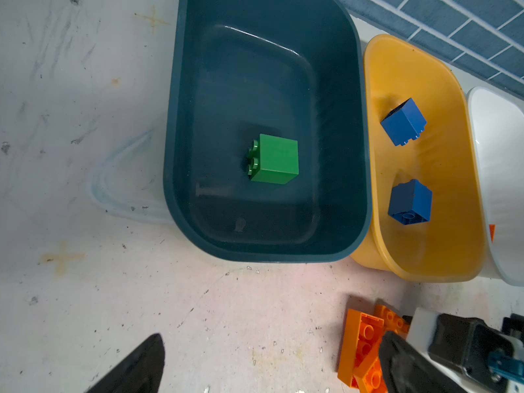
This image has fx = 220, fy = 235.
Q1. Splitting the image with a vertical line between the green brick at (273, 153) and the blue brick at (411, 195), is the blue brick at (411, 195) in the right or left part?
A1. Right

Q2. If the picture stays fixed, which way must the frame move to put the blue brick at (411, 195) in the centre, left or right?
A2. Right

